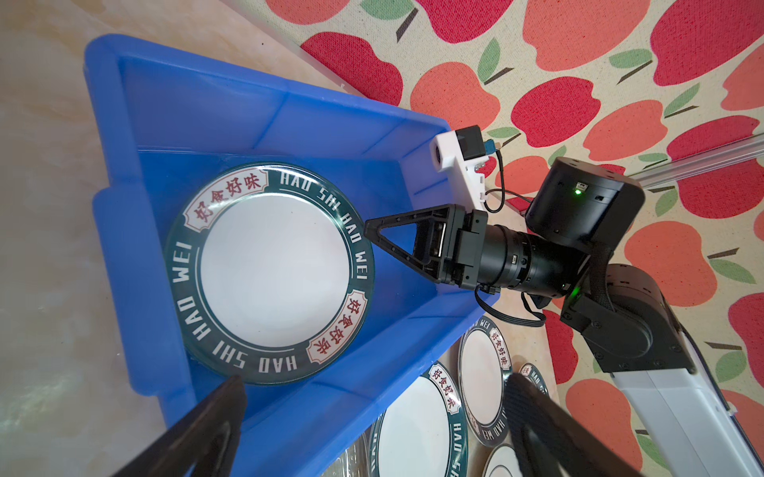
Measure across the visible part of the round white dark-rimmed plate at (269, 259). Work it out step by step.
Physical span ≈ 18.0 cm
Opposite edges: (247, 165), (297, 379)
Span in pixels = √((297 - 247)² + (379 - 165)²) = 220 px
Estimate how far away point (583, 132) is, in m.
0.567
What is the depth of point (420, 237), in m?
0.280
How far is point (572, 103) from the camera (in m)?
0.499
